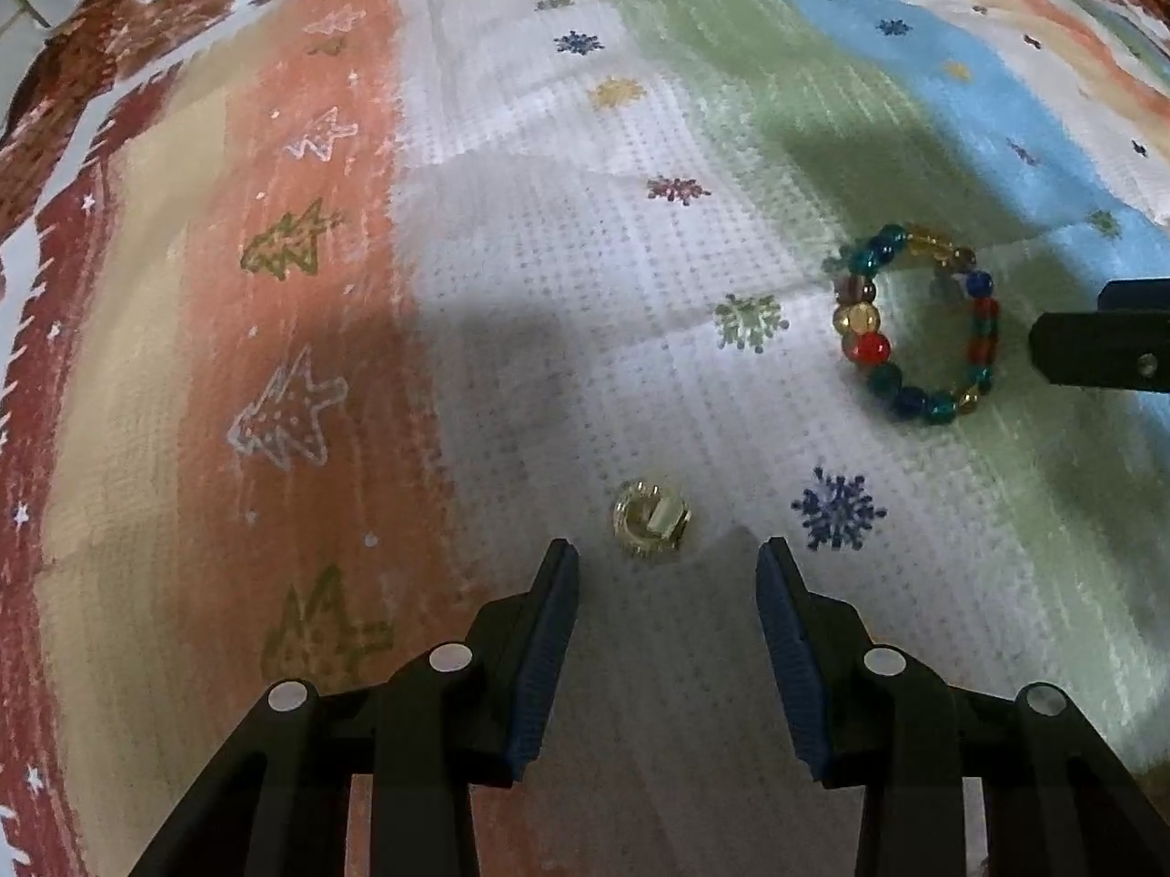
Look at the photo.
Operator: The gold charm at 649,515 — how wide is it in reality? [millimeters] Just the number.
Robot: 17
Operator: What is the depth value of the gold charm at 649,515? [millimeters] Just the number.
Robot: 129
